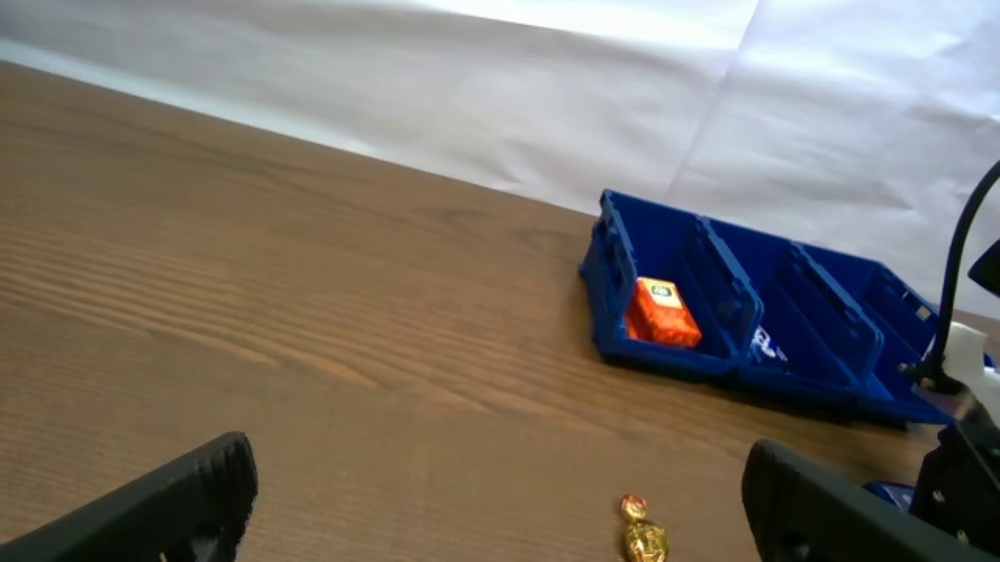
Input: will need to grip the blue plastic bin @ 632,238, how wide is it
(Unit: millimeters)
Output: The estimated width of the blue plastic bin @ 632,238 is 155 millimetres.
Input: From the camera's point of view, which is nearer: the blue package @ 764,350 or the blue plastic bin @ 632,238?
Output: Looking at the blue package @ 764,350 and the blue plastic bin @ 632,238, what sits nearer the lens is the blue package.
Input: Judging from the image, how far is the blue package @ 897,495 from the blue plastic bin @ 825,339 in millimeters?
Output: distance from the blue package @ 897,495 to the blue plastic bin @ 825,339 is roughly 131 millimetres
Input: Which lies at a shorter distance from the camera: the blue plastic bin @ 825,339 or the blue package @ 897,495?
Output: Of the blue plastic bin @ 825,339 and the blue package @ 897,495, the camera is closer to the blue package.
